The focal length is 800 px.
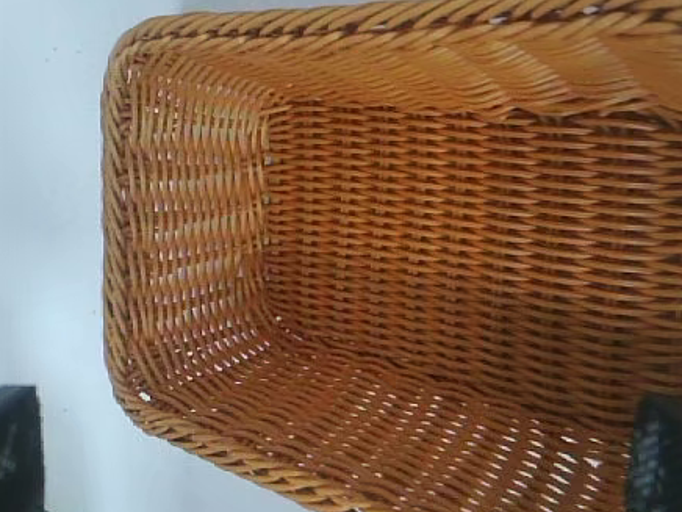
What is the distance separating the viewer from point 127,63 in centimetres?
35.4

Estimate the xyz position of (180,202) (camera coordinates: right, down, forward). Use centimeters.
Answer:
(-7.9, -2.6, 39.1)

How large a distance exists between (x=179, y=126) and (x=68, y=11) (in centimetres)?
21.6

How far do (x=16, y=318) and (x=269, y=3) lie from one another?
0.382 m

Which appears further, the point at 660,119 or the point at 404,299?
the point at 404,299

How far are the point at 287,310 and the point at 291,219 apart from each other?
0.050 meters

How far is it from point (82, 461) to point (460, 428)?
383 mm

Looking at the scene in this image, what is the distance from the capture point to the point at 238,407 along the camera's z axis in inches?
14.47

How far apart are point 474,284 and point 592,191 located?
0.215ft

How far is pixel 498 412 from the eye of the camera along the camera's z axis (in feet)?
1.101

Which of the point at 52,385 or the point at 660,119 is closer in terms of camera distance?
the point at 660,119

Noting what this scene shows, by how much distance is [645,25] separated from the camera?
204mm

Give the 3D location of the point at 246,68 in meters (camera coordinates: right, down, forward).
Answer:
(-0.041, -0.083, 0.349)

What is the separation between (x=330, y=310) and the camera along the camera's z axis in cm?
39.6

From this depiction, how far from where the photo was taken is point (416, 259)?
358 mm

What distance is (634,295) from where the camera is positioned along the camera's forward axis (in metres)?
0.296

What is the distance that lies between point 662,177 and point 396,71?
0.339 feet

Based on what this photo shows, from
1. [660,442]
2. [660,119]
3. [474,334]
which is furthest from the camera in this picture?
[474,334]

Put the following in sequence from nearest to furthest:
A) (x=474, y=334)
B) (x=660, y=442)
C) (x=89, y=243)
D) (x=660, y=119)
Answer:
(x=660, y=442), (x=660, y=119), (x=474, y=334), (x=89, y=243)

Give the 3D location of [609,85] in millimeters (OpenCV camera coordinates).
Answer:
(92, -58, 270)

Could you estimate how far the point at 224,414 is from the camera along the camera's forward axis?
36.3 cm

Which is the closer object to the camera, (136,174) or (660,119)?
(660,119)

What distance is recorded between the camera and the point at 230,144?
39.9 centimetres
